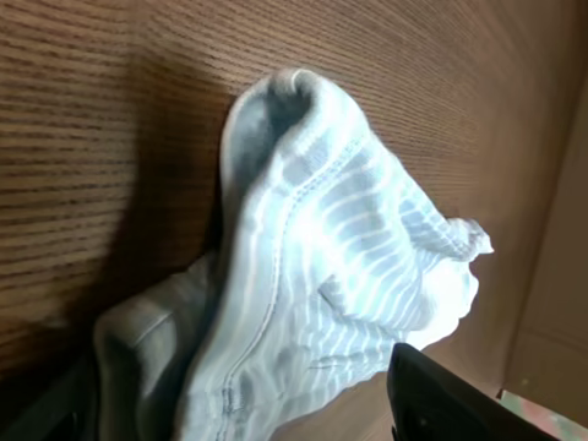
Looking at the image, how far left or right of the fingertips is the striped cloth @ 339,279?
Close to 3.3 centimetres to the right.
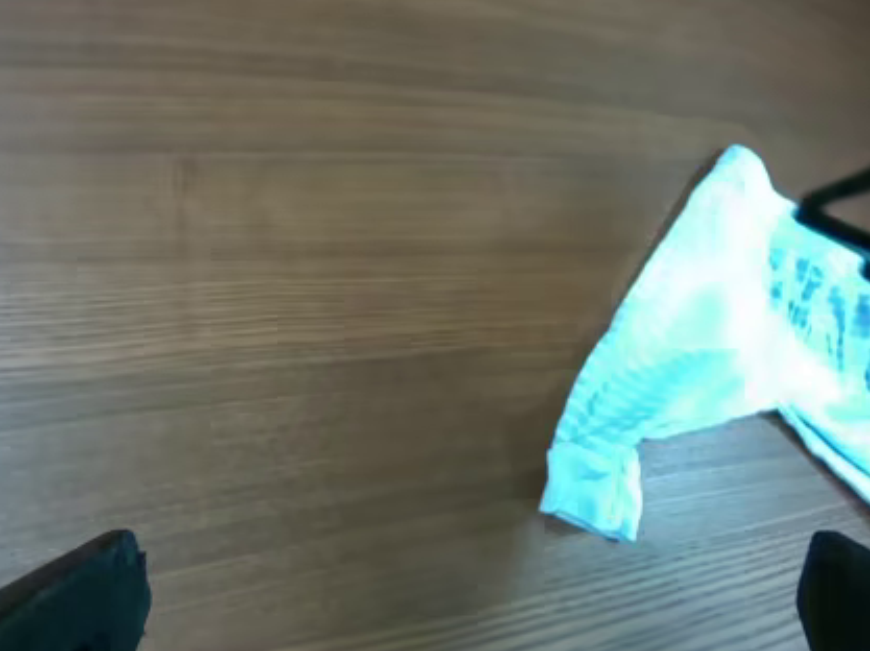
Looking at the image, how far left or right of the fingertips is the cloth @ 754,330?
Close to 17.3 centimetres to the right.
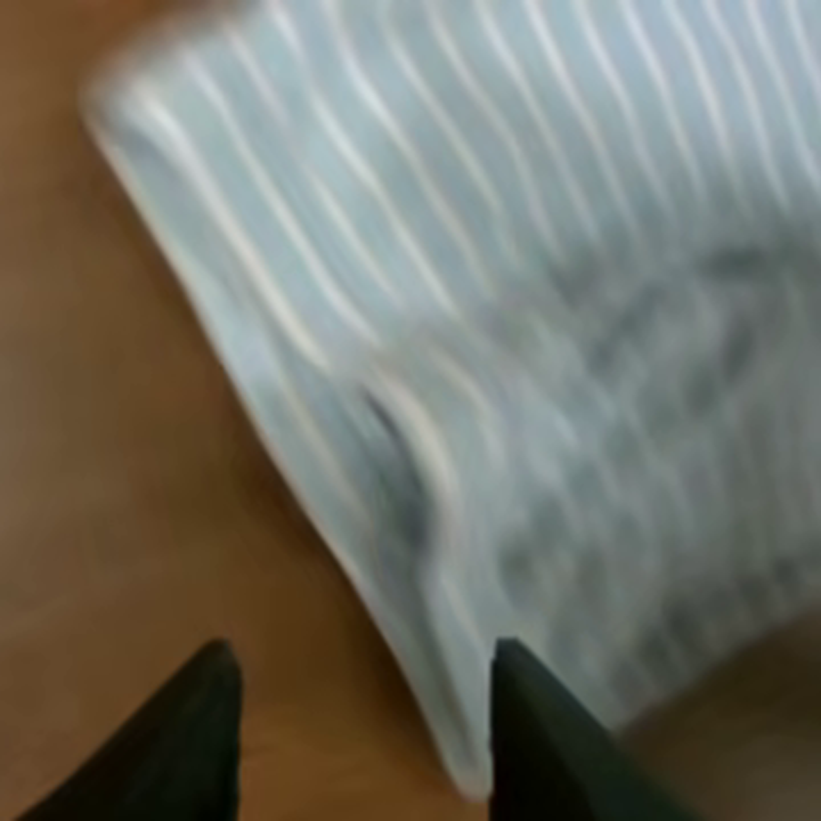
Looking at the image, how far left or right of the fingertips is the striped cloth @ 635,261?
Close to 6.2 centimetres to the right.
